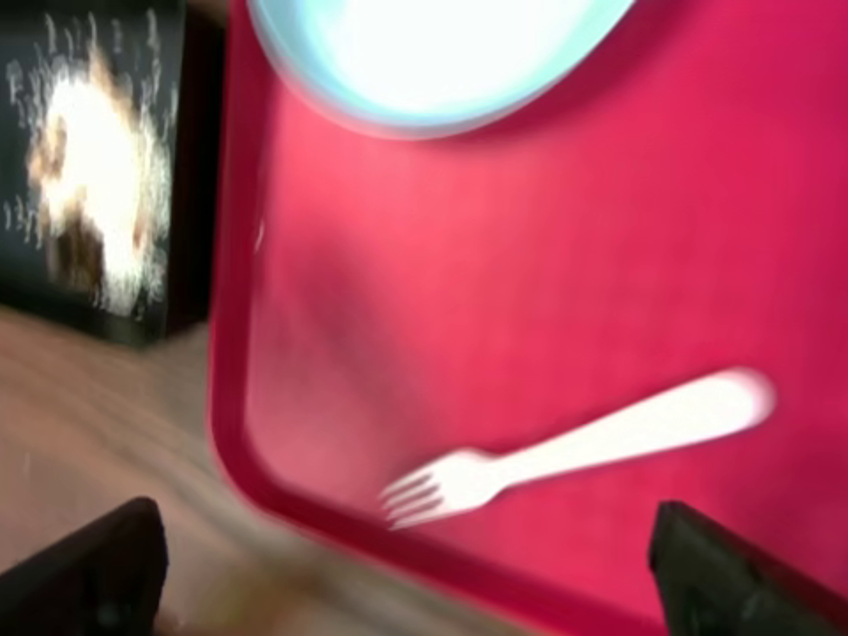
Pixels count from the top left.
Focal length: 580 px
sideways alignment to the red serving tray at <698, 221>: 10.6 centimeters right
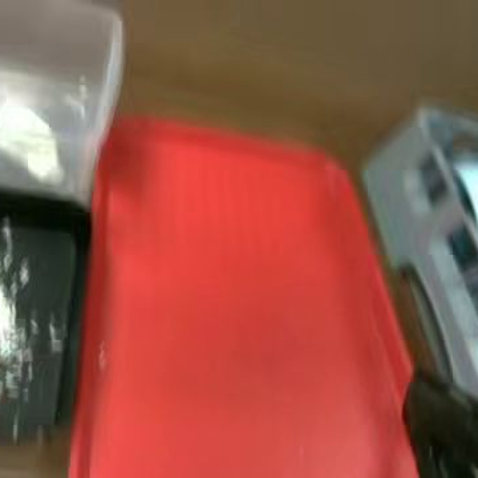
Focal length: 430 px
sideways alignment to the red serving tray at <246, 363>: 4.0 centimeters right
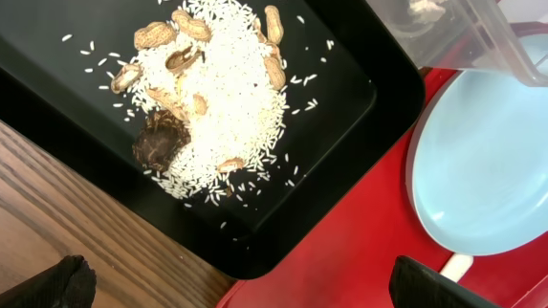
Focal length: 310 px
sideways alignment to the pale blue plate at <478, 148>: 20.4 centimeters right
